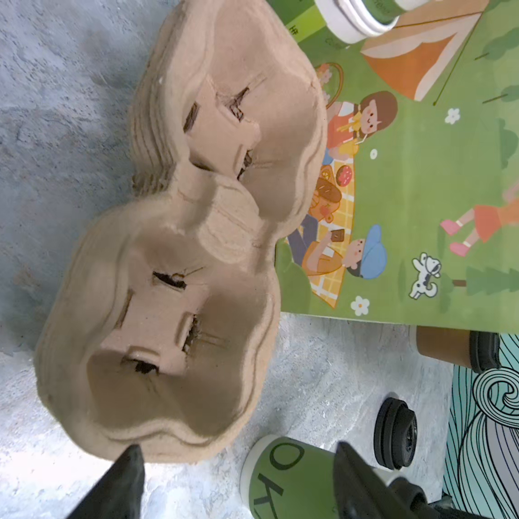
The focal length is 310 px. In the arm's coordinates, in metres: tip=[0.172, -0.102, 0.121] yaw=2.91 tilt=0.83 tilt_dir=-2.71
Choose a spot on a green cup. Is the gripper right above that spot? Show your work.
Green cup: pixel (286, 497)
Where the gripper would land: (153, 405)
Offset right in the picture: about 0.109 m
Offset up in the picture: about -0.092 m
Picture right, in the arm's axes = (cos(yaw), sin(yaw)) = (cos(2.91), sin(2.91)) = (-0.973, 0.230)
Picture up, in the arm's axes = (-sin(yaw), cos(yaw)) = (-0.230, -0.973)
Move = offset right * picture right + offset up * picture up = 0.109 * (-0.973, 0.230) + (-0.092) * (-0.230, -0.973) = (-0.085, 0.115) m
New position = tip + move = (0.172, -0.102) + (-0.085, 0.115) = (0.087, 0.013) m
Distance to move = sqrt((-0.085)^2 + 0.115^2) = 0.143 m
Lined up (within 0.02 m)? 0.143 >= 0.02, so no
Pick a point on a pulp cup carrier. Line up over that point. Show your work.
Pulp cup carrier: pixel (163, 331)
Where the gripper would land: (153, 405)
Offset right in the picture: about 0.021 m
Offset up in the picture: about 0.025 m
Picture right, in the arm's axes = (cos(yaw), sin(yaw)) = (cos(2.91), sin(2.91)) = (-0.973, 0.230)
Picture up, in the arm's axes = (-sin(yaw), cos(yaw)) = (-0.230, -0.973)
Move = offset right * picture right + offset up * picture up = 0.021 * (-0.973, 0.230) + 0.025 * (-0.230, -0.973) = (-0.026, -0.019) m
New position = tip + move = (0.172, -0.102) + (-0.026, -0.019) = (0.146, -0.121) m
Distance to move = sqrt((-0.026)^2 + (-0.019)^2) = 0.032 m
Already lined up (within 0.02 m)? 0.032 >= 0.02, so no
